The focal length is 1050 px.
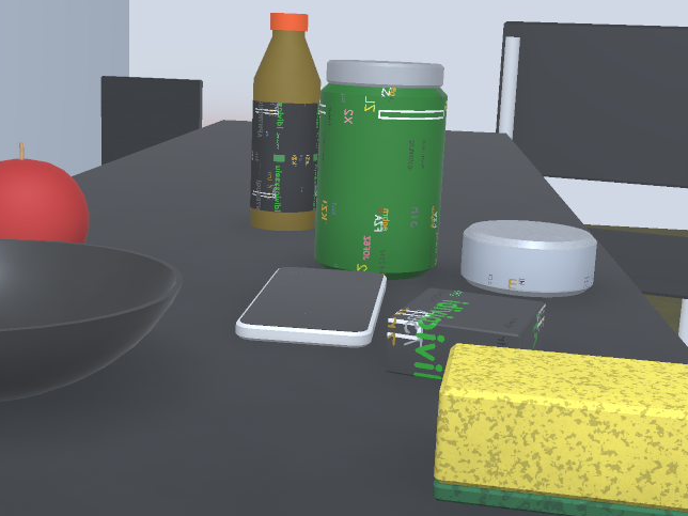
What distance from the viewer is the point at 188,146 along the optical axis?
1427 millimetres

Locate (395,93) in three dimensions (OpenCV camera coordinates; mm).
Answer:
(32, -102, 653)

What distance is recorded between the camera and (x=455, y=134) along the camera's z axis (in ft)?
5.935

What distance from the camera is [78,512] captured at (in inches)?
13.16

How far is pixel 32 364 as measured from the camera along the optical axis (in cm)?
39.4

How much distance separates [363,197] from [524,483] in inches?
13.36

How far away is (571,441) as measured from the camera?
13.53 inches

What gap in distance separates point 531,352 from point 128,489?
15.5cm

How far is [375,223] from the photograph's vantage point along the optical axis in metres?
0.668

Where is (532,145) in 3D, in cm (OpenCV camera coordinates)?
(36.9, -22.0, 207.1)

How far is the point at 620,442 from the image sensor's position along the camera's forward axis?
0.341 meters

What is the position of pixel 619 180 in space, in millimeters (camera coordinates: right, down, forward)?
(526, -149, 2028)

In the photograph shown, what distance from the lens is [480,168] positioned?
1323mm

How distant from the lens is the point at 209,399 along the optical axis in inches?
17.49

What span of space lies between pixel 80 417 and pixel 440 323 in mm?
166

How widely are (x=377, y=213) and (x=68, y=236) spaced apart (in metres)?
0.191
